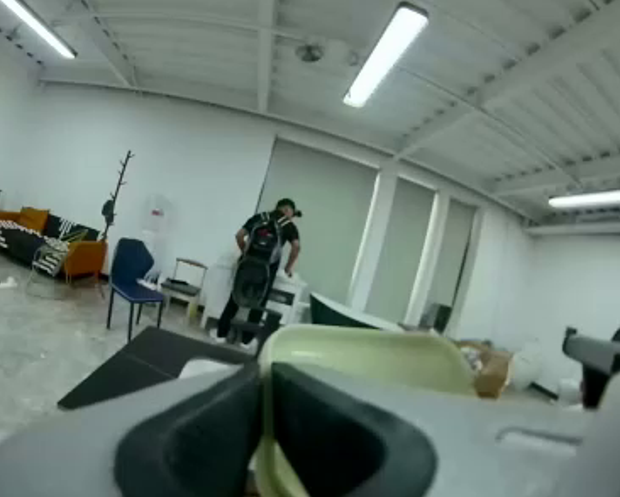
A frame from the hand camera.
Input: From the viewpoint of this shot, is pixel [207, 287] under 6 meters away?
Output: Yes
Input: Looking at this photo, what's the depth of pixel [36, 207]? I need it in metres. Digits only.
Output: 2.44
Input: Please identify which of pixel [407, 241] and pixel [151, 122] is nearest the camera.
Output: pixel [151, 122]
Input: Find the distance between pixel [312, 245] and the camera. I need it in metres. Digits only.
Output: 3.54
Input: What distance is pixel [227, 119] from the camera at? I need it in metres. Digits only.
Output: 3.12
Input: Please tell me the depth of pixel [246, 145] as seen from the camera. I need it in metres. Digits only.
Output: 3.20
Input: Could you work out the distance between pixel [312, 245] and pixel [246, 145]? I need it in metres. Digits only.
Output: 1.63
